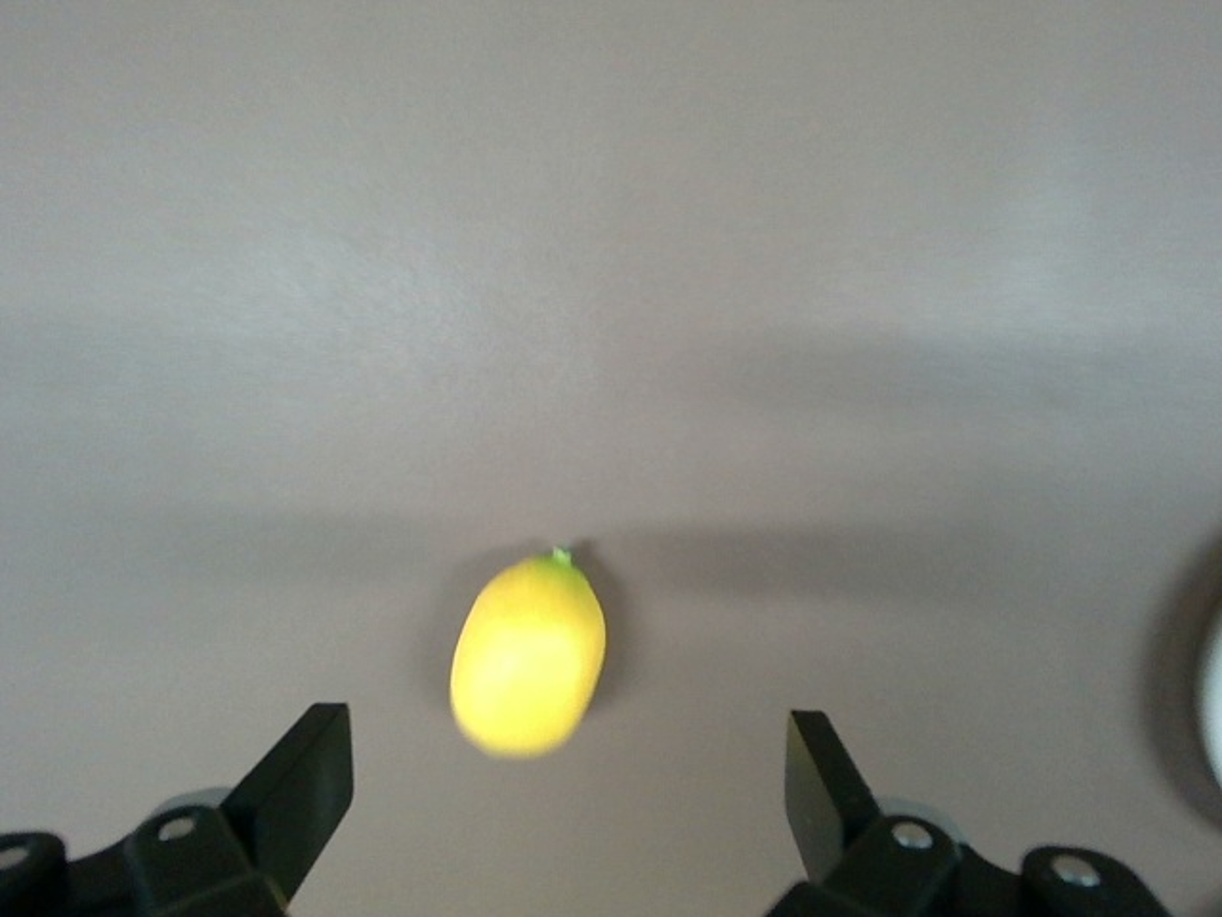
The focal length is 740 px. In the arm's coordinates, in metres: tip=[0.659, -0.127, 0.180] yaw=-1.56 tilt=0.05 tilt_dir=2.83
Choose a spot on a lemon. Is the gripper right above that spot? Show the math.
Lemon: pixel (531, 654)
Spot straight below the gripper: (601, 546)
Gap right in the picture ~ -0.027 m
Gap up in the picture ~ -0.032 m
Picture right, in the arm's axes = (cos(yaw), sin(yaw)) = (cos(-1.56), sin(-1.56)) = (0.011, -1.000)
Picture up, in the arm's axes = (-sin(yaw), cos(yaw)) = (1.000, 0.011)
Move = gap right * picture right + gap up * picture up = -0.027 * (0.011, -1.000) + (-0.032) * (1.000, 0.011) = (-0.032, 0.027) m
Target = tip + move = (0.659, -0.127) + (-0.032, 0.027) = (0.627, -0.100) m
Distance to move = sqrt((-0.032)**2 + 0.027**2) = 0.042 m
Lined up (within 0.02 m)? 0.042 >= 0.02, so no
